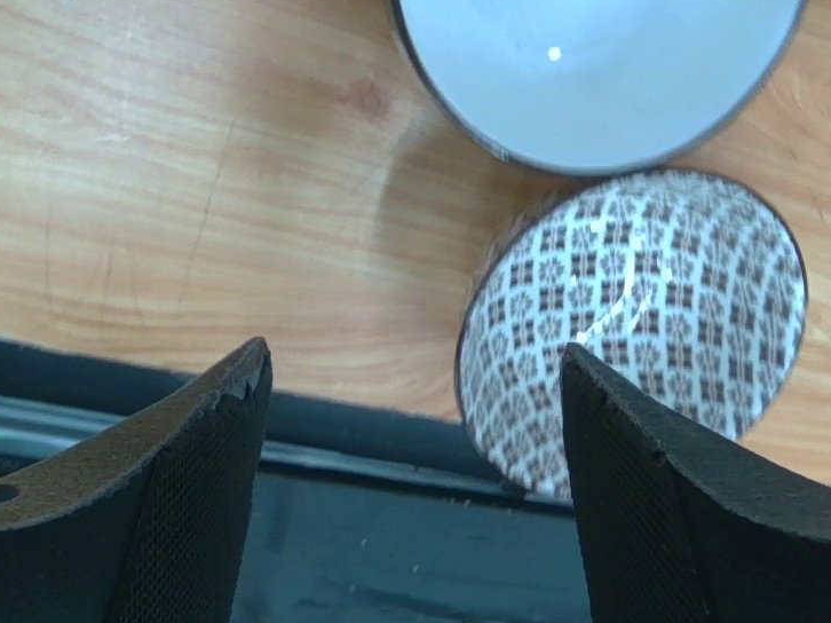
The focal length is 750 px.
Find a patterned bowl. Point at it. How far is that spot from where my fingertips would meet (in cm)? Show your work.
Where the fingertips would meet: at (414, 360), depth ~ 14.9 cm
Patterned bowl: at (643, 270), depth ~ 22.2 cm
Forward = object depth - fingertip depth = 22.2 - 14.9 = 7.3 cm
Right of the fingertips ~ 6.8 cm
Down from the fingertips ~ -1.7 cm
Straight-line distance = sqrt(forward**2 + right**2 + down**2) = sqrt(7.3**2 + 6.8**2 + (-1.7)**2) = 10.1 cm
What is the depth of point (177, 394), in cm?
11.4
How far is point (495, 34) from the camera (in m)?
0.225
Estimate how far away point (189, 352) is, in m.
0.272
